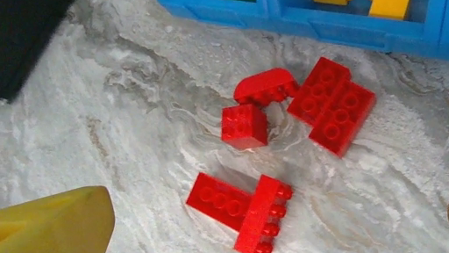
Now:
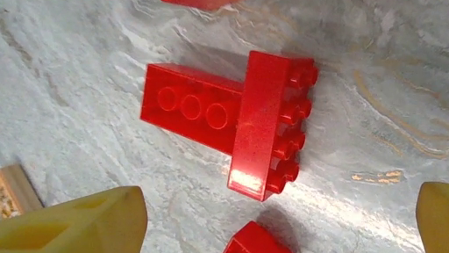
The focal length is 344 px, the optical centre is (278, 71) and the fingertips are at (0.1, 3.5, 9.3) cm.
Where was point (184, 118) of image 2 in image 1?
[214, 207]
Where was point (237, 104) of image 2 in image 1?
[247, 202]
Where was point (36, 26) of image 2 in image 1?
[118, 135]
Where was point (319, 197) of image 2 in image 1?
out of view
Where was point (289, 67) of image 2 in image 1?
[279, 186]
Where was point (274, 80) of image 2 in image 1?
[270, 192]
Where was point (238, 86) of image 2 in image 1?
[249, 193]
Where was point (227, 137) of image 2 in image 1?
[236, 221]
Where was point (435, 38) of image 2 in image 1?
[352, 185]
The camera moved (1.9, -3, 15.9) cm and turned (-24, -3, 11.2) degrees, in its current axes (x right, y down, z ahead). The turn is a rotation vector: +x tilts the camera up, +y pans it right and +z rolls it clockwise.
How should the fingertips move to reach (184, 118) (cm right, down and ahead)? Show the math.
Match in image 1: (214, 207)
Lens distortion: small
Corrected for the turn = (214, 207) rotated by (24, 3, -11.2) degrees = (248, 64)
Shift in x = 248 - 184 = 64 px
Pixels from centre = 248 - 278 = -30 px
Depth = (focal length · move right - pixels from centre · move ahead) / shift = (344 · 1.9 - (-30) · 15.9) / 64 = (653.6 - (-477)) / 64 = 1130.6 / 64 = 17.7 cm
Right of the camera = (x - centre x) · depth / focal length = (184 - 278) · 17.7 / 344 = -4.8 cm
Down from the camera = (y - centre y) · depth / focal length = (118 - 71) · 17.7 / 344 = 2.4 cm
Offset = (right, down, depth) - fingertips = (-4.8, 2.4, 17.7) - (0.1, 3.5, 9.3) = (-4.9, -1.1, 8.4) cm
Would the fingertips close on that exact spot? no
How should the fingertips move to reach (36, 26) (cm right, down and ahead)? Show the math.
Match in image 1: (118, 135)
Lens distortion: small
Corrected for the turn = (118, 135) rotated by (24, 3, -11.2) degrees = (141, 18)
Shift in x = 141 - 36 = 105 px
Pixels from centre = 141 - 278 = -137 px
Depth = (focal length · move right - pixels from centre · move ahead) / shift = (344 · 1.9 - (-137) · 15.9) / 105 = (653.6 - (-2178.3)) / 105 = 2831.9 / 105 = 27.0 cm
Right of the camera ≈ -19.3 cm
Down from the camera ≈ -3.6 cm
Offset = (right, down, depth) - fingertips = (-19.3, -3.6, 27.0) - (0.1, 3.5, 9.3) = (-19.4, -7.1, 17.7) cm
Would the fingertips close on that exact spot? no
